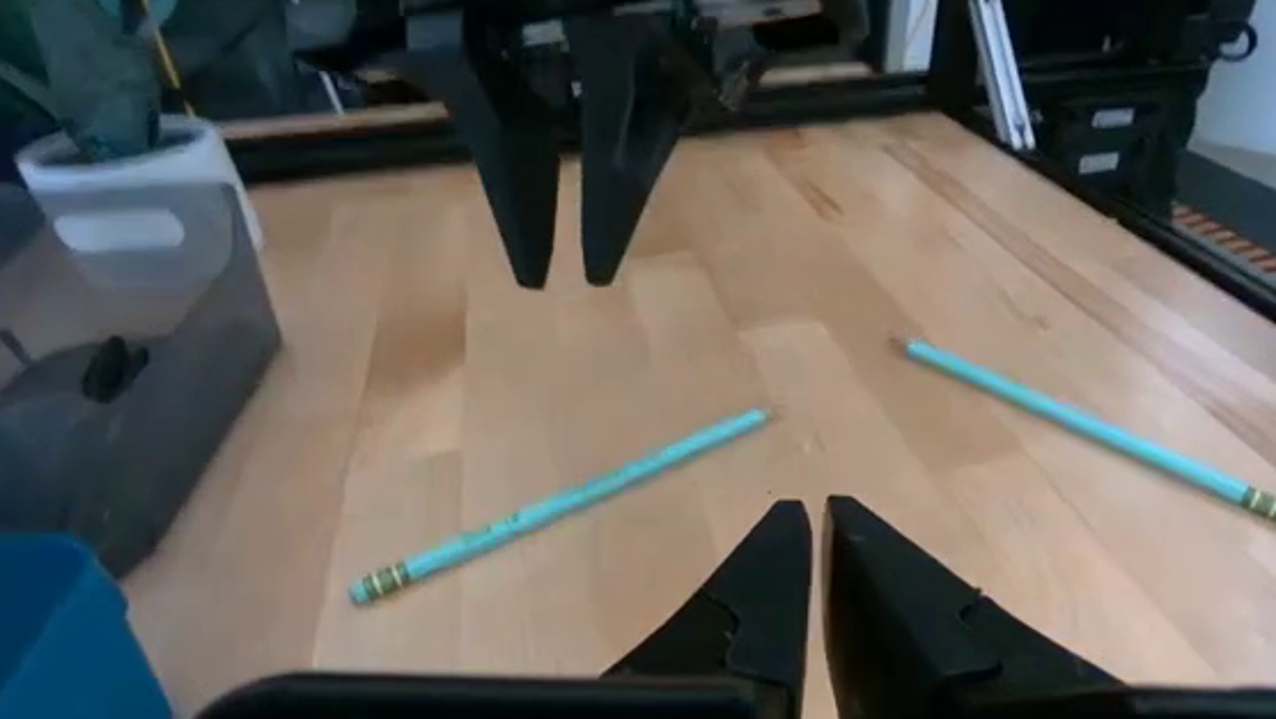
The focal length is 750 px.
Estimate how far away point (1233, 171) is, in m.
2.548
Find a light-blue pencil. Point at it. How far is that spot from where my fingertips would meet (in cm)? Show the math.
Where the fingertips would meet: pixel (810, 530), depth ≈ 11.0 cm
Light-blue pencil: pixel (538, 515), depth ≈ 29.0 cm
Ahead = object depth - fingertip depth = 29.0 - 11.0 = 18.0 cm
Right of the fingertips ≈ -8.9 cm
Down from the fingertips ≈ 2.6 cm
Straight-line distance = √(ahead² + right² + down²) = √(18.0² + (-8.9)² + 2.6²) = 20.2 cm
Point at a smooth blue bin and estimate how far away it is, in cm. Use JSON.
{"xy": [83, 706], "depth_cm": 18.5}
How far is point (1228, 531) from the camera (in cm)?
28.2
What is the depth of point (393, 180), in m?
0.571
